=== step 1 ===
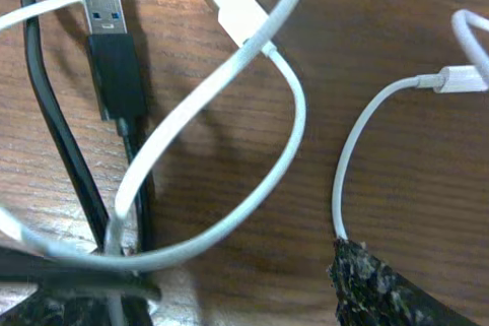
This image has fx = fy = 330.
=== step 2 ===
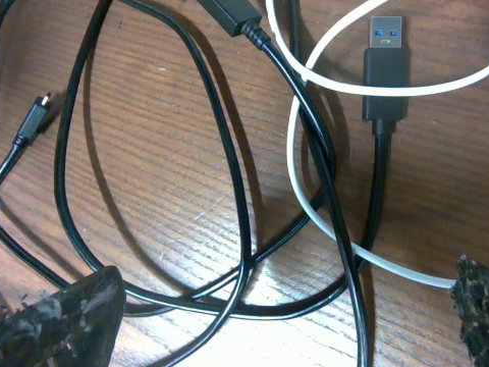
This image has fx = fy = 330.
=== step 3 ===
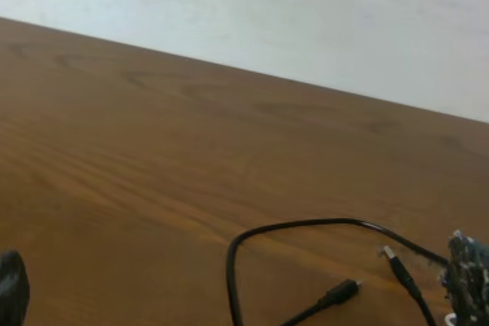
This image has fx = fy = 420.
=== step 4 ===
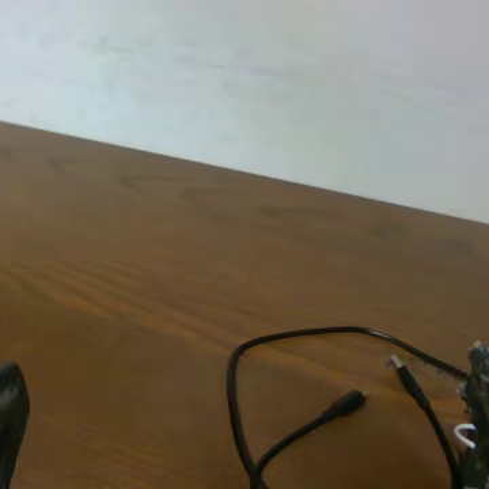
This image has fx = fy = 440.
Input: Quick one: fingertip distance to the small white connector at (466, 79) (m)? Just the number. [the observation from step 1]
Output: 0.113
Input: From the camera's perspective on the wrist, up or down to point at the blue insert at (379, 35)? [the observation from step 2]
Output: up
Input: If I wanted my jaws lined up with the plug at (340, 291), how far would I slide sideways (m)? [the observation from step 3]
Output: right 0.081
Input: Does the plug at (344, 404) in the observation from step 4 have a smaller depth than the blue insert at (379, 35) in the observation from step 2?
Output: no
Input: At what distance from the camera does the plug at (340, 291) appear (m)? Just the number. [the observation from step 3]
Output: 0.302
